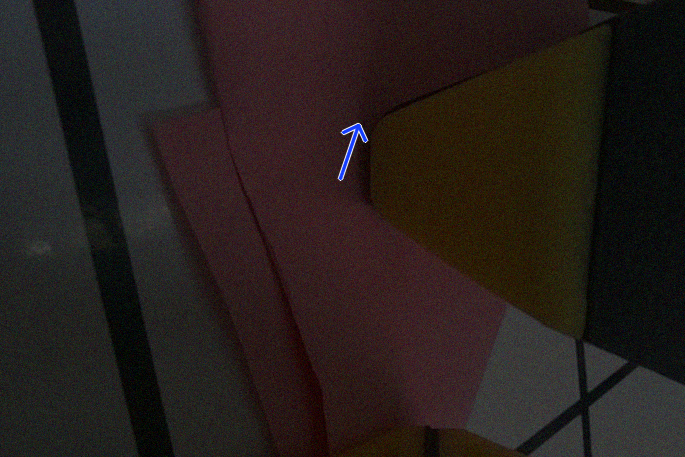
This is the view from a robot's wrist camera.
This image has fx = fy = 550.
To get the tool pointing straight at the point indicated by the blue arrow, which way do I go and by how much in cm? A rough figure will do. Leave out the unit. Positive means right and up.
-1, 5
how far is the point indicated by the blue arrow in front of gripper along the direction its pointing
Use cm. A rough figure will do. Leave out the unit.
2
